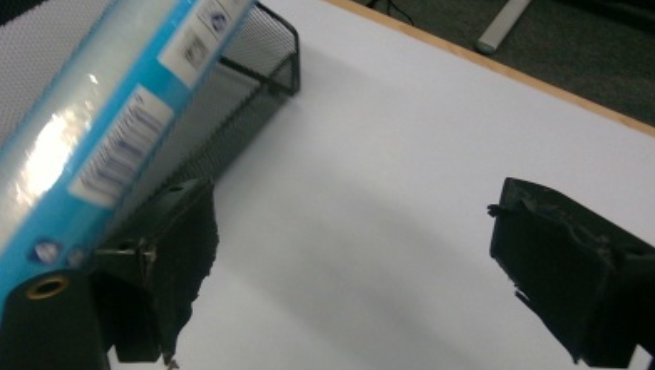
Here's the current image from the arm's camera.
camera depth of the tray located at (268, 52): 29.2 centimeters
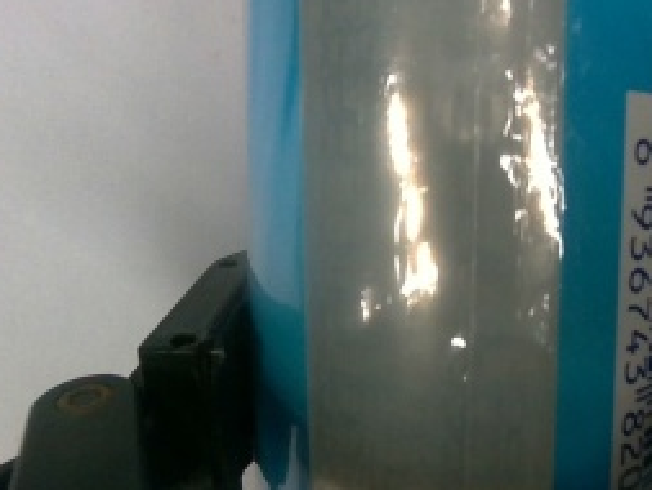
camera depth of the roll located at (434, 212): 5.5 centimeters
